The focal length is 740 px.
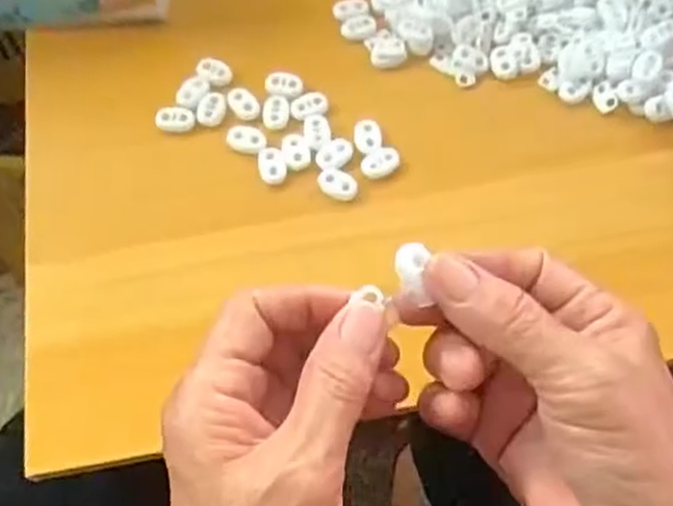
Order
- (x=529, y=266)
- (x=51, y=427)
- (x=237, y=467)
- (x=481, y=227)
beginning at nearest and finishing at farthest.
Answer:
1. (x=237, y=467)
2. (x=529, y=266)
3. (x=51, y=427)
4. (x=481, y=227)

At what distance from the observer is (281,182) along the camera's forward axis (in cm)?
41.4

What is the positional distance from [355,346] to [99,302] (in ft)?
0.605

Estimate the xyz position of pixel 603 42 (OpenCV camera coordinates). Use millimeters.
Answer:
(159, -125, 443)

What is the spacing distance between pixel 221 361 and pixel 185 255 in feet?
0.533

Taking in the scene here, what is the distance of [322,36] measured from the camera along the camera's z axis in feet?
1.515

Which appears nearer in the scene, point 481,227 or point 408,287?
point 408,287

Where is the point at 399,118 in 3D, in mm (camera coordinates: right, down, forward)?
(37, -80, 439)

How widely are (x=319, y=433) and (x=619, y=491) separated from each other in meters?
0.095

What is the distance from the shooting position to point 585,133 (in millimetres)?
438

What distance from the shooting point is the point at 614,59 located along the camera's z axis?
438 millimetres

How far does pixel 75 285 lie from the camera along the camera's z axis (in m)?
0.379

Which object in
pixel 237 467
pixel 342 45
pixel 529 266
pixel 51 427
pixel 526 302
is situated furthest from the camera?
pixel 342 45

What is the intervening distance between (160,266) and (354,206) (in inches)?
4.30

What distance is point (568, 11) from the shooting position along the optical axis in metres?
0.453

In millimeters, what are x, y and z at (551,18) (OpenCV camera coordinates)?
(131, -143, 453)

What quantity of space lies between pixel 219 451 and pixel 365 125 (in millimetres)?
247

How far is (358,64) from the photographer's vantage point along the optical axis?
45.4 centimetres

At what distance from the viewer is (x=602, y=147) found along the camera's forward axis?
436 millimetres

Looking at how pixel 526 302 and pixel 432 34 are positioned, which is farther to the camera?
pixel 432 34

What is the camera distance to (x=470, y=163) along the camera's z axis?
1.414 ft

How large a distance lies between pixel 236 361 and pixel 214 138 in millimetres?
211

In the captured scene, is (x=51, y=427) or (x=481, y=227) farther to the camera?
(x=481, y=227)
